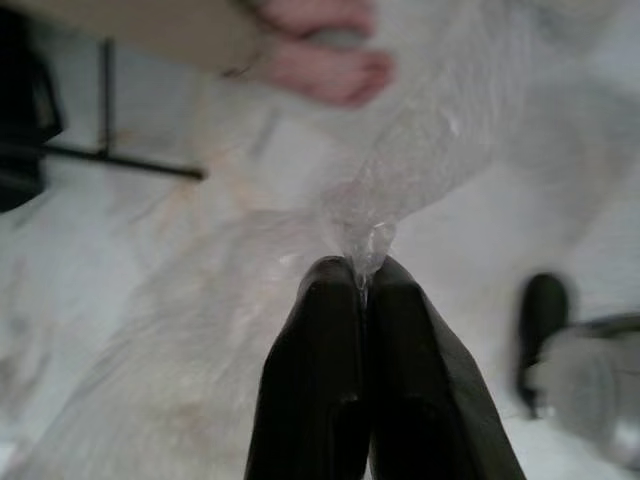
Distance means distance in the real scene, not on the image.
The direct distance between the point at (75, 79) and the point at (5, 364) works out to 26.4 inches.
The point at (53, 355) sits 34.9 inches from the camera.
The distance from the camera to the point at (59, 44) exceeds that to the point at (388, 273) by 31.5 inches.
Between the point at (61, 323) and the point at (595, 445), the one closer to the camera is the point at (595, 445).
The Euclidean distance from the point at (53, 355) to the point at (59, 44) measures 27.0 inches.
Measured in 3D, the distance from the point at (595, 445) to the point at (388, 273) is 11.3 inches.
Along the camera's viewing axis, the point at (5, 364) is 36.5 inches out.
